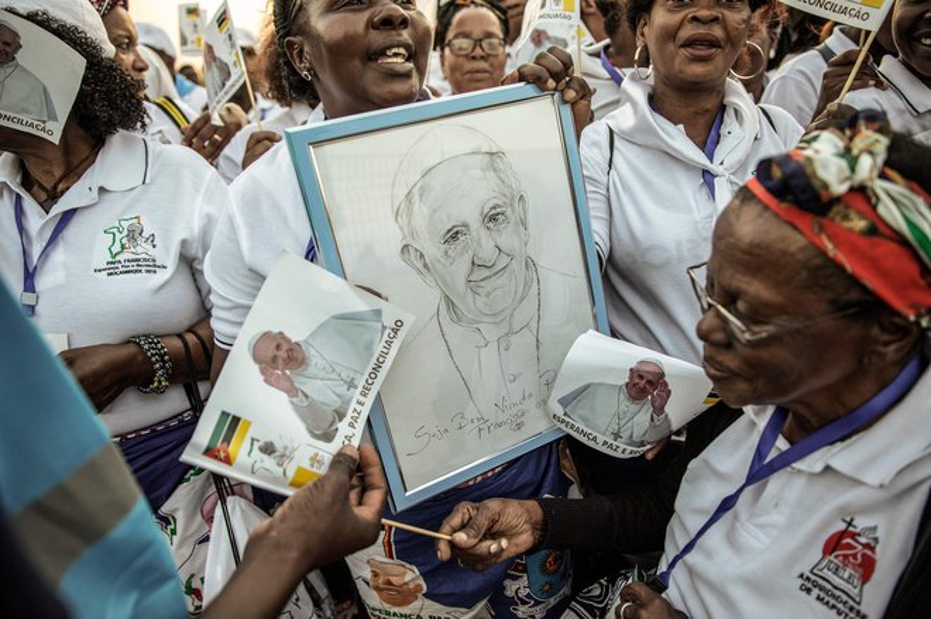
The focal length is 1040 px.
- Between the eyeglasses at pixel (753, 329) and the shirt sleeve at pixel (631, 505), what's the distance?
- 35.3 cm
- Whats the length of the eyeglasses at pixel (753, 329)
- 16.2 cm
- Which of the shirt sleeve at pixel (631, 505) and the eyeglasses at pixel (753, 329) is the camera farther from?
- the shirt sleeve
